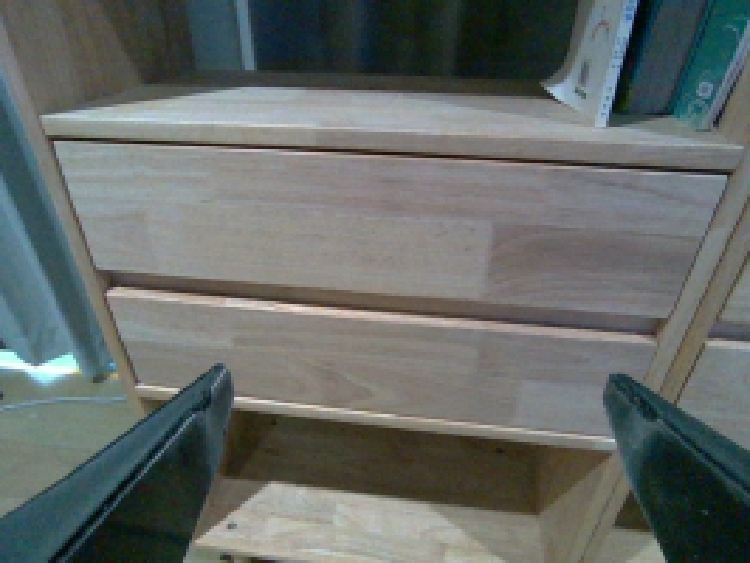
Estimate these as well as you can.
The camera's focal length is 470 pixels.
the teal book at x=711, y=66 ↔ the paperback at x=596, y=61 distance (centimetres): 8.4
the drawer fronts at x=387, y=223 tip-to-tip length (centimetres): 54.8
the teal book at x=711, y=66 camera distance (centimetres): 36.3
